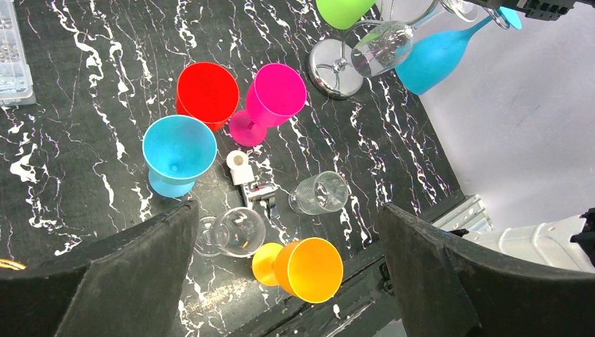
If the goal is to move the gripper away from the blue cup at pixel column 178, row 142, is the correct sideways direction left or right? Right
Is the red cup at pixel column 207, row 96 to the right of the tool center point of the end effector? Yes or no? No
Would the gripper fingertips overshoot the red cup at pixel column 207, row 96 given a forward move of 0.2 metres? Yes or no? No
Would the fingertips overshoot the level of the blue cup at pixel column 178, row 142 were the gripper moved 0.37 metres forward along its axis? Yes or no? Yes
